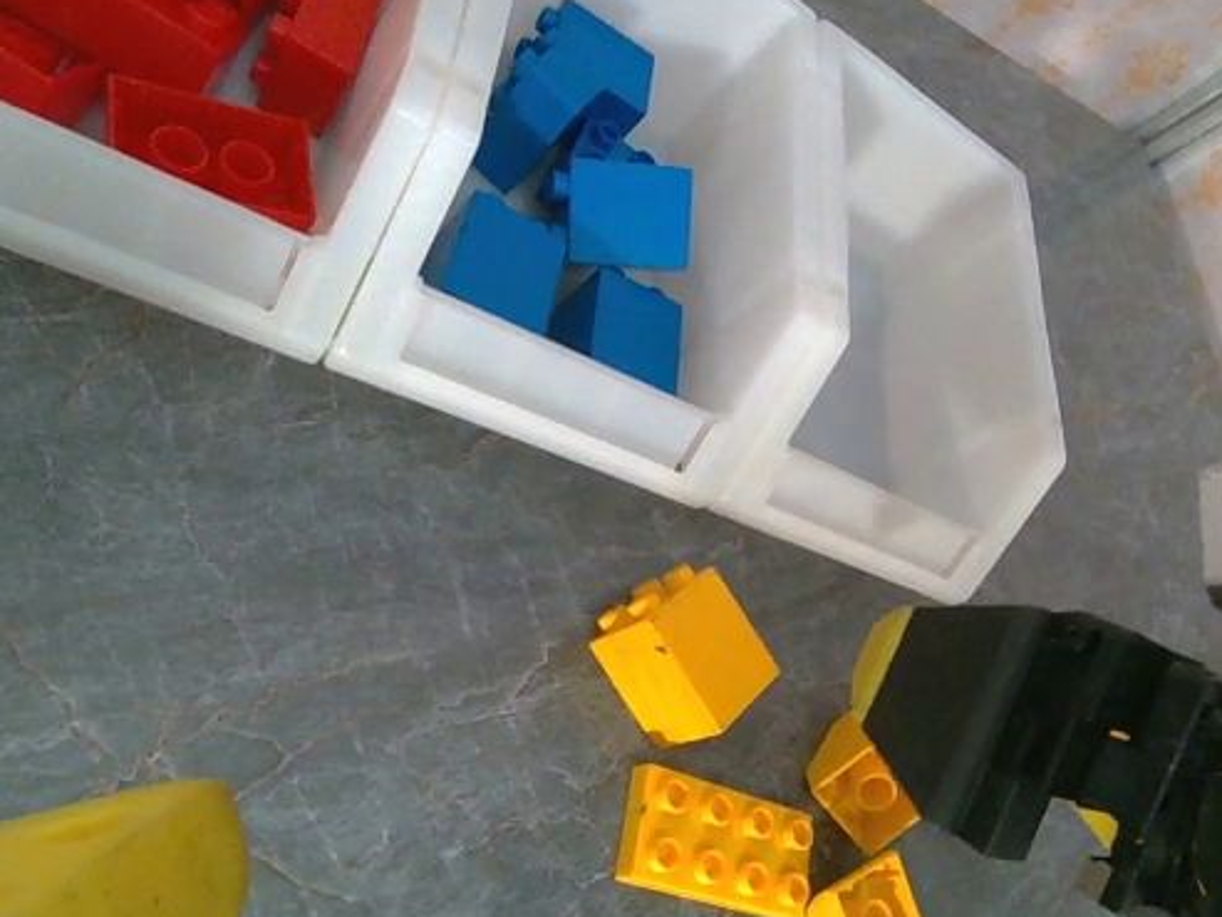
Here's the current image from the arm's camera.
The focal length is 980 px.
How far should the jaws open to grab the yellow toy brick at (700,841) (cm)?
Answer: About 3.0 cm, judging by the image.
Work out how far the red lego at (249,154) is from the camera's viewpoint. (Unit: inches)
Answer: It's roughly 9.9 in from the lens.
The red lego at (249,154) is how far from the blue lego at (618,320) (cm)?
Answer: Around 11.0 cm.
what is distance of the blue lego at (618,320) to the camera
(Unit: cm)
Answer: Roughly 29.8 cm from the viewpoint.
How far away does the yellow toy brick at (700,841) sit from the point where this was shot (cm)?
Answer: Maybe 28.0 cm.
